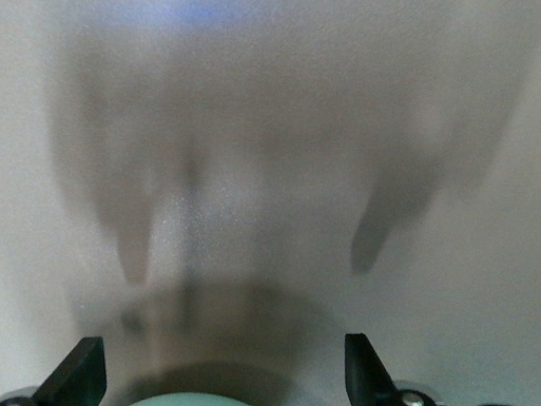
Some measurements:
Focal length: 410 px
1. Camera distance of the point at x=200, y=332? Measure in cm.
About 17.9 centimetres
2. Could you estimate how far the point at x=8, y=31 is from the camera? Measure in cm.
About 11.7 centimetres
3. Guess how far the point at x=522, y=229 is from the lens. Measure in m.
About 0.164 metres
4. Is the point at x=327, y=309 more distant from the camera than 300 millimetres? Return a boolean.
False
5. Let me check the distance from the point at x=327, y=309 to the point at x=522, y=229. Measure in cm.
About 8.4 centimetres
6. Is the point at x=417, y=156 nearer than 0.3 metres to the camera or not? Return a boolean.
True
